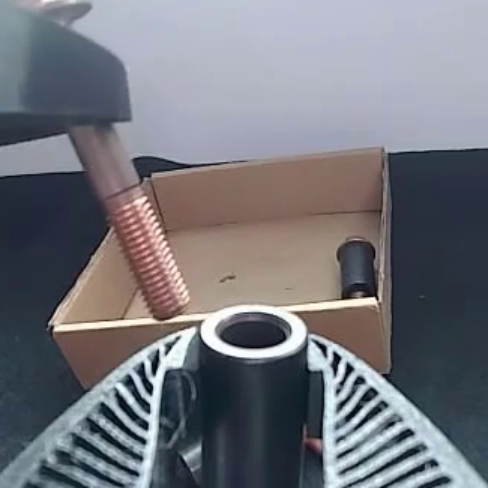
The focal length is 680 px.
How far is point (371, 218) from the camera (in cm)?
42.0
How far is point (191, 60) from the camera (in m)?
0.502
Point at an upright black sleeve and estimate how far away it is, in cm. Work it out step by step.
Position in the image: (251, 436)
Edge pixels: (201, 416), (307, 416)
Apparent size = 307 - 201 = 106 px
True size ~ 1.9 cm
Distance from the camera = focal length * true size / apparent size = 680 * 1.9 / 106 = 12.2 cm
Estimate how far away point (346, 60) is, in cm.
46.8
